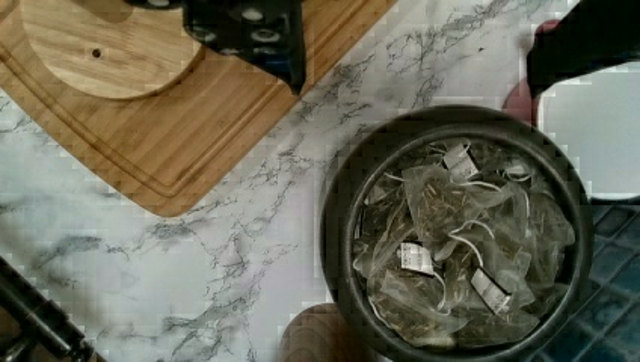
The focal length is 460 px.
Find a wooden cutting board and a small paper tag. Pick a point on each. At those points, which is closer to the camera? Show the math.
Wooden cutting board: at (160, 142), depth ≈ 38.0 cm
Small paper tag: at (414, 255), depth ≈ 25.1 cm
Comparison: 25.1 < 38.0
Closer to the camera: small paper tag
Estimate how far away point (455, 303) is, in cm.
25.1
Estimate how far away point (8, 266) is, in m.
0.326
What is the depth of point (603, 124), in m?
0.321
